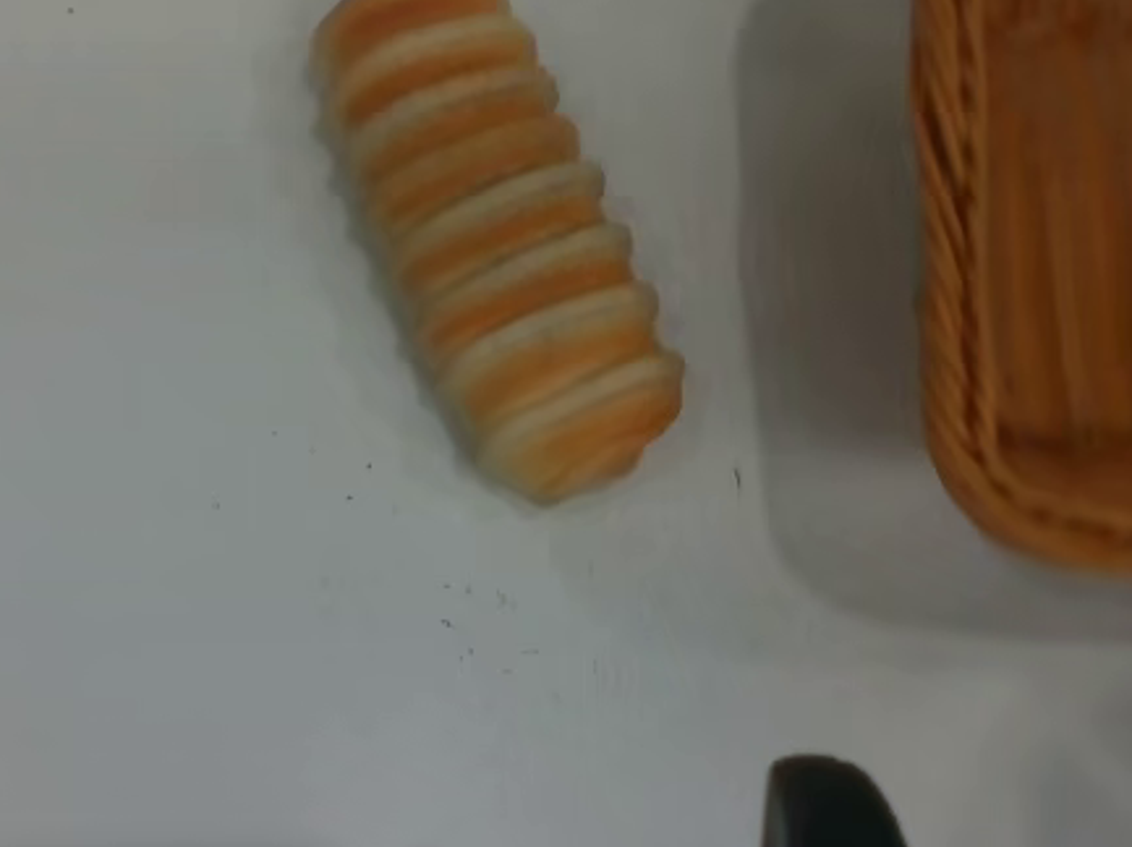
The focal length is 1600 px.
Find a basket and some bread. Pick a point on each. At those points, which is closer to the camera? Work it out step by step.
Basket: pixel (1112, 11), depth ≈ 48.4 cm
Bread: pixel (532, 317), depth ≈ 40.5 cm
Comparison: 40.5 < 48.4
Closer to the camera: bread
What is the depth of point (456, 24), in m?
0.421
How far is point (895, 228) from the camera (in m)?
0.472
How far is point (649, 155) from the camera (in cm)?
46.4
